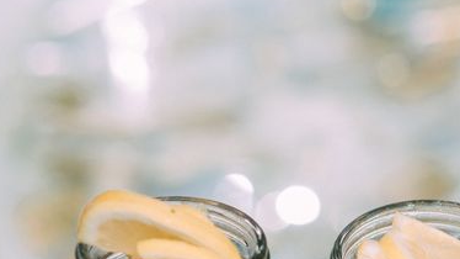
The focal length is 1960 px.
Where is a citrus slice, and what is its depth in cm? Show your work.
Position in the image: (148, 223)
Edges: (81, 215), (235, 247)
Apparent size = √((235 − 81)² + (247 − 215)²) = 157 px
Physical size ≈ 5.6 cm
Distance = focal length × physical size / apparent size = 1960 × 5.6 / 157 = 69.9 cm
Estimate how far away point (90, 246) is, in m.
0.705
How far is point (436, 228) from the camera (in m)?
0.742
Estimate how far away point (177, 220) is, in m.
0.693
